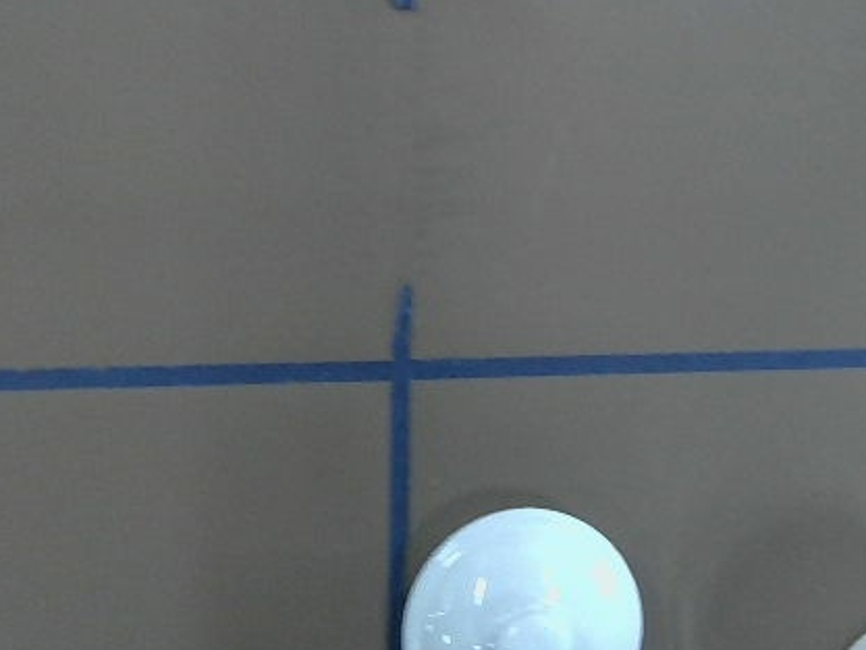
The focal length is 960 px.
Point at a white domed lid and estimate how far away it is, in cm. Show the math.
Pixel: (524, 611)
Edge pixels: (403, 630), (640, 630)
Size in the image = 640 - 403 = 237 px
Physical size ≈ 10.6 cm
Depth = focal length · physical size / size in the image = 960 · 10.6 / 237 = 42.9 cm
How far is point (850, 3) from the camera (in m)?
0.498
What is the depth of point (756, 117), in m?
0.485
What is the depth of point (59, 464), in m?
0.427
